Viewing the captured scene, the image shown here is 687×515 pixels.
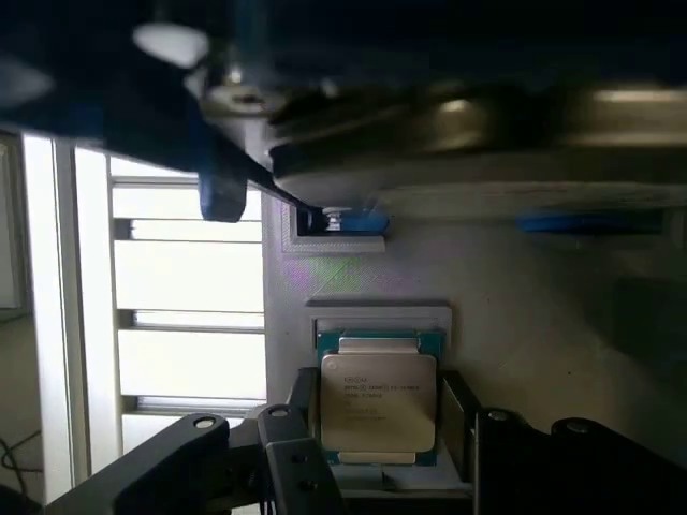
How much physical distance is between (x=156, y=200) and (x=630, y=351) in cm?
20.8

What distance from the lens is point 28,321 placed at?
1041 millimetres

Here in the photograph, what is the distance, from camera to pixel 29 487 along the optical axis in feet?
3.637

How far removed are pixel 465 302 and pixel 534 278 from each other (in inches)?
1.15

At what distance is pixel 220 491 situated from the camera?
0.313 feet

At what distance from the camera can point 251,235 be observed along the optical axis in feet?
0.588

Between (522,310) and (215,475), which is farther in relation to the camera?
(522,310)

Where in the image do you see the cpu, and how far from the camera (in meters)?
(378, 403), 0.137 meters

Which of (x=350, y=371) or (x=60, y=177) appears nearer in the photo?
(x=350, y=371)

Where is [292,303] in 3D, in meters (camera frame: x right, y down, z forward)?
(-0.021, 0.017, 0.174)

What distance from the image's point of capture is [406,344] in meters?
0.142

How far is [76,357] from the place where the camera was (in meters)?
0.190

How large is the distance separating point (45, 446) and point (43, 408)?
1.8 centimetres

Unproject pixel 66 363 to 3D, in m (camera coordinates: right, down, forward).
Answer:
(-0.124, 0.045, 0.187)

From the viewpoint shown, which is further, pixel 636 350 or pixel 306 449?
pixel 636 350

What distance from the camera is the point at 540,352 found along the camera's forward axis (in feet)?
0.569

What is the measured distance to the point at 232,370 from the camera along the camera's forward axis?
0.612 ft
